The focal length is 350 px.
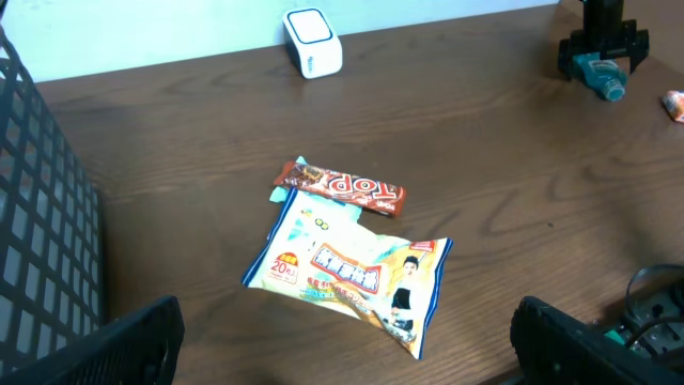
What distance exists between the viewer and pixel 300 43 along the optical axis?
653mm

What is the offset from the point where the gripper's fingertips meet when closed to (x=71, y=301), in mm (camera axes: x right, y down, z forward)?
(-231, 58, 195)

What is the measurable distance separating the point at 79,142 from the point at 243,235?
12.91 inches

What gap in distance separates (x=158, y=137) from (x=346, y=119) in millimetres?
315

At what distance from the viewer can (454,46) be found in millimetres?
805

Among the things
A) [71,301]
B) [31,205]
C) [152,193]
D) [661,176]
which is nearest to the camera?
[31,205]

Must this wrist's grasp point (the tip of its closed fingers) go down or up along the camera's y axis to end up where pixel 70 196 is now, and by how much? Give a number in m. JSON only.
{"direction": "up", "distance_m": 0.031}

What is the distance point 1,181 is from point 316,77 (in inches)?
21.38

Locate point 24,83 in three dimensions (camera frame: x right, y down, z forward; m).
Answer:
(-0.282, -0.096, 0.302)

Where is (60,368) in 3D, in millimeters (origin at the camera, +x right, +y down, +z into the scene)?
(-51, 31, 61)

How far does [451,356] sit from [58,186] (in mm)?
433

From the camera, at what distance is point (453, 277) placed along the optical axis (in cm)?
44.3

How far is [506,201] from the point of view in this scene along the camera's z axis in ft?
1.729

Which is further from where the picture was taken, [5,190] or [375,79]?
[375,79]

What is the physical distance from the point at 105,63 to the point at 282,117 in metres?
0.371

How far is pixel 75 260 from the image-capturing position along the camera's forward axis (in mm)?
319

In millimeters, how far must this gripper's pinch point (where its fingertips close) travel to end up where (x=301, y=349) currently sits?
317

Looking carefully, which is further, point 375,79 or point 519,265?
point 375,79

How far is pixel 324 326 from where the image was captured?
0.393m

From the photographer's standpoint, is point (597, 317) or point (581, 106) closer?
point (597, 317)

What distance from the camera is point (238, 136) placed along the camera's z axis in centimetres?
57.5

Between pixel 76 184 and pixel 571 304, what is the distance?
23.42 inches

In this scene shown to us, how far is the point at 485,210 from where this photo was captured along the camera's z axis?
0.514 metres

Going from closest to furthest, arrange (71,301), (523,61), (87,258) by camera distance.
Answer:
(71,301), (87,258), (523,61)

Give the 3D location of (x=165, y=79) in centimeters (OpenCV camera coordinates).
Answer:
(-34.5, -21.7, 66.2)

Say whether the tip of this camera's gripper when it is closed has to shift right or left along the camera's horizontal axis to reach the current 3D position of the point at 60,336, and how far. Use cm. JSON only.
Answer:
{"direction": "left", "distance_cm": 21.5}

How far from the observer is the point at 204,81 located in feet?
2.179
